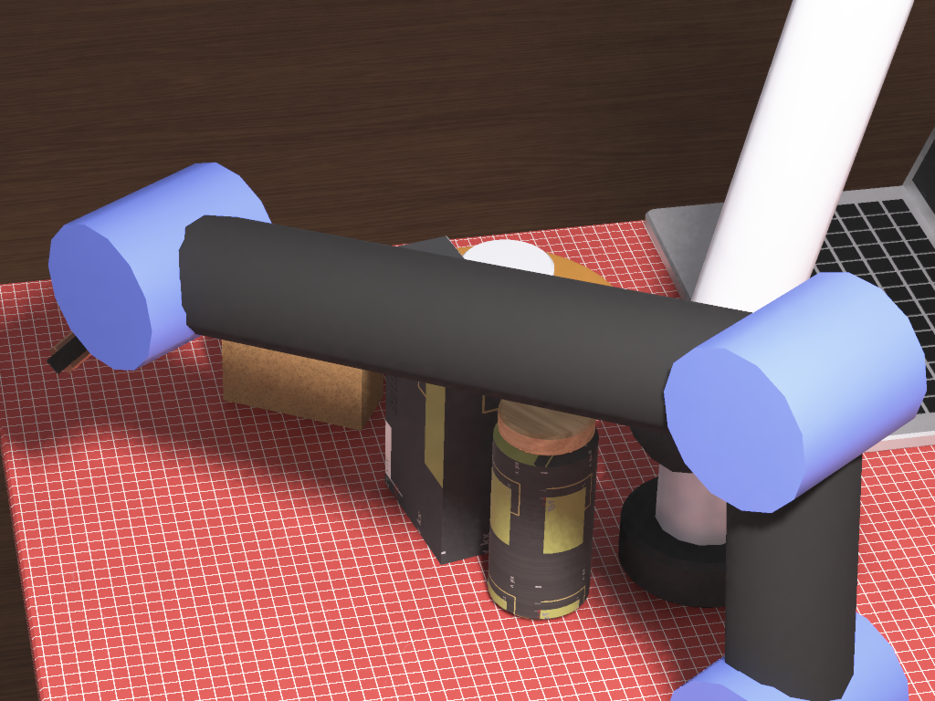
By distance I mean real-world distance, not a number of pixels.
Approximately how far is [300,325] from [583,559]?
12.42 inches

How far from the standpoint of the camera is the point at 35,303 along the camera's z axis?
2.013 metres

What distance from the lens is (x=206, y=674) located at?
1.691m

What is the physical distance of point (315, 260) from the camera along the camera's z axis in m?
1.487

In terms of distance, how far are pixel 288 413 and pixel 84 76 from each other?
7.508 feet

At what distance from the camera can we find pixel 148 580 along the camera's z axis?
176.2 cm

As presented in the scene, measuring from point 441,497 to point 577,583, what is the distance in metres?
0.100

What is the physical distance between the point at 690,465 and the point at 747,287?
0.263 meters

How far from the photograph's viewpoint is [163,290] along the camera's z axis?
59.68 inches

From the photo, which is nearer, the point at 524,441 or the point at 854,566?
the point at 854,566

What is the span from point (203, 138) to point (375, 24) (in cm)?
41.6

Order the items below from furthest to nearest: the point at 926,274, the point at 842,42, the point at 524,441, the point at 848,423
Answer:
the point at 926,274 → the point at 524,441 → the point at 842,42 → the point at 848,423

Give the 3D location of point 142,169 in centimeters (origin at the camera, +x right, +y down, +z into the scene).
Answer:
(-44.3, -24.8, 390.3)

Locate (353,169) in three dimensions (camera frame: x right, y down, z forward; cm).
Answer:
(-15.6, -24.8, 391.6)

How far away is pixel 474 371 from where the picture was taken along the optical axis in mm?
1437

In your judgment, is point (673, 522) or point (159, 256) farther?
point (673, 522)

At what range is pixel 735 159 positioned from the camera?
3963 mm

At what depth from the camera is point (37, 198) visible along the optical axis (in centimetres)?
383.4

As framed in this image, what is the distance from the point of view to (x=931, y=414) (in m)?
1.907

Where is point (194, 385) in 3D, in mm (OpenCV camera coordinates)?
(-185, 24, 1935)

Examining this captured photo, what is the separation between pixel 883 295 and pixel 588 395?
0.152 meters

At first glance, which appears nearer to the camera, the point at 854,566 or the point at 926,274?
the point at 854,566

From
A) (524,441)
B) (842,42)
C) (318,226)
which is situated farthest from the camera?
(318,226)
